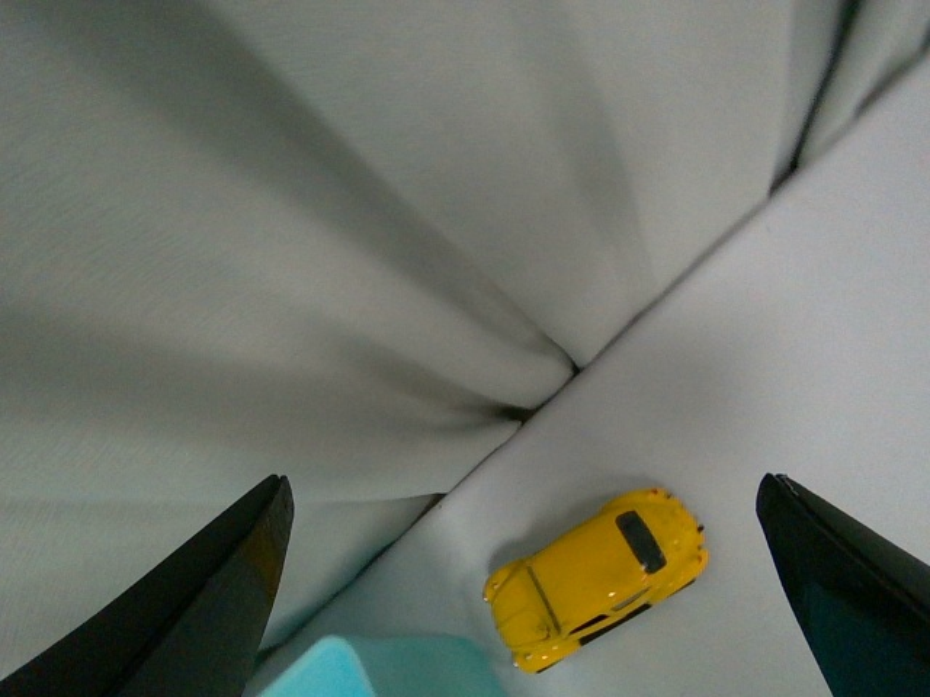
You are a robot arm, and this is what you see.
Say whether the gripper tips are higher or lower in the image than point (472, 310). The gripper tips are lower in the image.
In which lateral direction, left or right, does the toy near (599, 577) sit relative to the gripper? I'd say right.
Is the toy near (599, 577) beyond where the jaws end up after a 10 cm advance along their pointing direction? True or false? False.
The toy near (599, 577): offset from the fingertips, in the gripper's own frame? It's 4.7 cm right, 12.8 cm down and 8.3 cm forward.
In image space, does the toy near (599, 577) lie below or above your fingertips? The toy near (599, 577) appears below the fingertips in the image.
